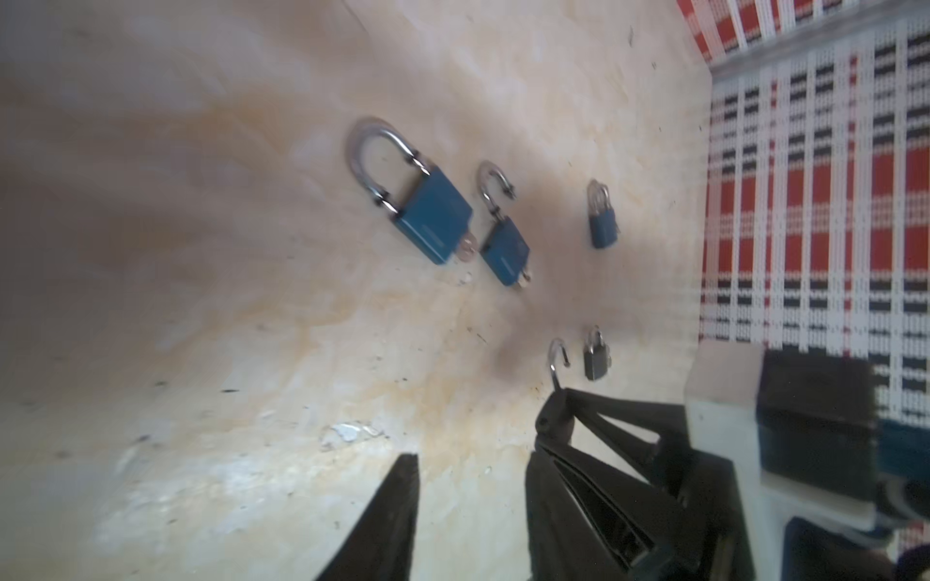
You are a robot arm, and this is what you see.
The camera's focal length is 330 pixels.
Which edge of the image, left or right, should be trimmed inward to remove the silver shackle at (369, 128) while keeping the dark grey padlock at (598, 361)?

left

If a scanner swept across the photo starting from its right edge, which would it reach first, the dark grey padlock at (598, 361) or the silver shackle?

the dark grey padlock

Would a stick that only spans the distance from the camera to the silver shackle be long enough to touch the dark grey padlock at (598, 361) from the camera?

no

